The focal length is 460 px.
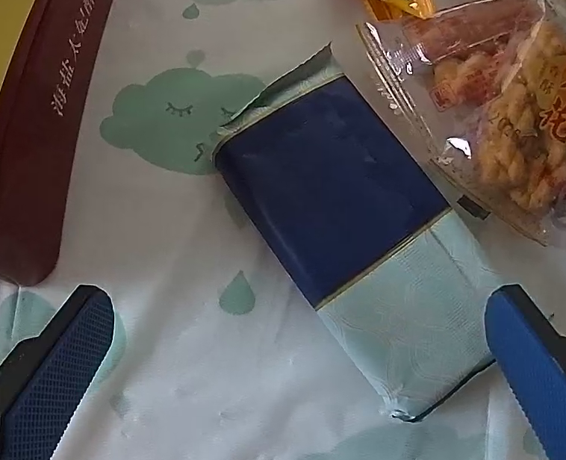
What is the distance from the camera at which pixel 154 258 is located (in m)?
0.15

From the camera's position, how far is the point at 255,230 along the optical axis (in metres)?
0.16

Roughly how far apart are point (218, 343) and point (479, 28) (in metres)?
0.15

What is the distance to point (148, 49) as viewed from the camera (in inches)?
6.82

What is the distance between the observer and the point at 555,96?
0.13 m

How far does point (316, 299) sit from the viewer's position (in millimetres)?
137

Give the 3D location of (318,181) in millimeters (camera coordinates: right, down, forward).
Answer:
(11, -15, 142)

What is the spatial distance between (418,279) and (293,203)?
0.04m

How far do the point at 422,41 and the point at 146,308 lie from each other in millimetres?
136

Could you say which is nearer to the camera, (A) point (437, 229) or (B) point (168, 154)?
(A) point (437, 229)

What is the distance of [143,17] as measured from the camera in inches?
6.98

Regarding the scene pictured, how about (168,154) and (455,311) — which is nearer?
(455,311)

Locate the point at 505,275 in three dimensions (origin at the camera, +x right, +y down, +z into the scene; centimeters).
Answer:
(7.9, 1.9, 15.1)

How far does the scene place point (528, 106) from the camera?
0.446 ft

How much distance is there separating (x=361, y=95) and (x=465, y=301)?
77 millimetres

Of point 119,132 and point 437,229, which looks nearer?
point 437,229

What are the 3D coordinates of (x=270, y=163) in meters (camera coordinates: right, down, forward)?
(-0.004, -0.021, 0.144)

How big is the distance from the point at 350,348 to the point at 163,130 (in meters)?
0.10

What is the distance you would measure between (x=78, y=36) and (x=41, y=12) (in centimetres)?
2.9

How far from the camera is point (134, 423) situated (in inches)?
5.51

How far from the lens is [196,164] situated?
0.16 m
